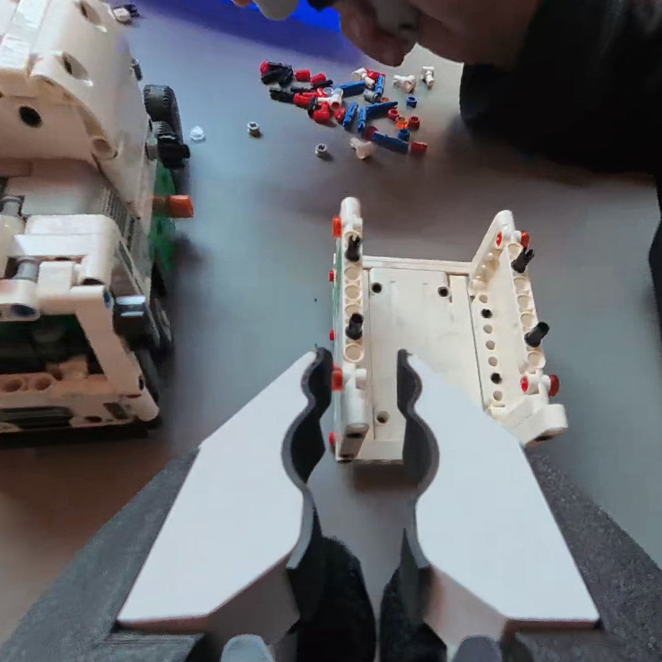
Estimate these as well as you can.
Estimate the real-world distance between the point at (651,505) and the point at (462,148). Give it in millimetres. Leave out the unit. 246
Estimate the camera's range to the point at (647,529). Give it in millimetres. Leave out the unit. 163
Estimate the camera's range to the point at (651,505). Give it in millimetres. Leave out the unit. 169
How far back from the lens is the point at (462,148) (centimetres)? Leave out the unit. 31.6
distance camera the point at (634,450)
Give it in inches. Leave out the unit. 7.3
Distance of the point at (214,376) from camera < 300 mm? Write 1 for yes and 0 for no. 1
